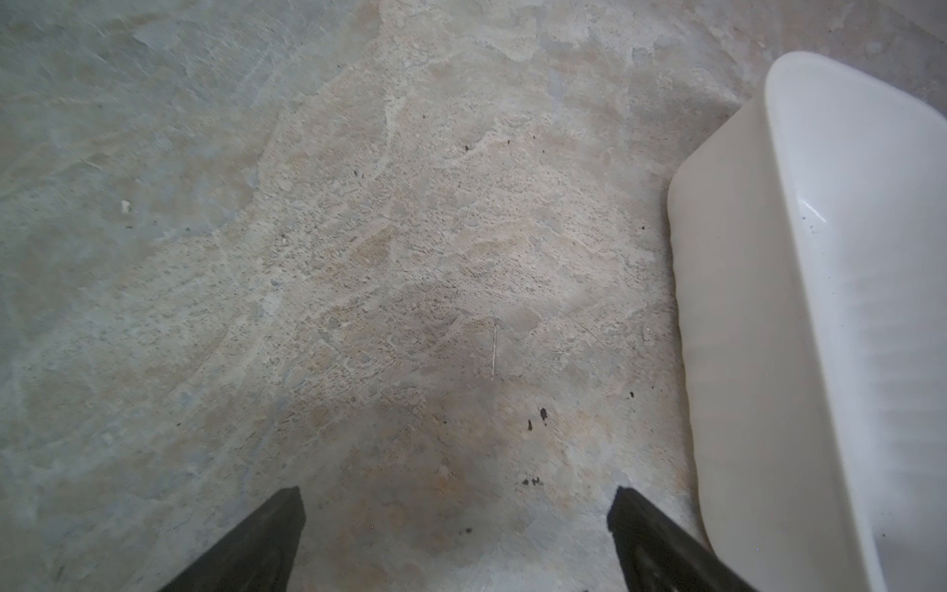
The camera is 14.1 centimeters above the floor.
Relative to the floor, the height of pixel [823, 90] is 5.5 centimeters.
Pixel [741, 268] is 4.2 centimeters above the floor.
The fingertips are 4.0 centimeters off the floor.
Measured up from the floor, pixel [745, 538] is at 2.6 centimeters.
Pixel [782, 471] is 4.5 centimeters above the floor.
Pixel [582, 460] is 0.0 centimeters above the floor.
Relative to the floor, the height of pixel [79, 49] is 0.0 centimeters.
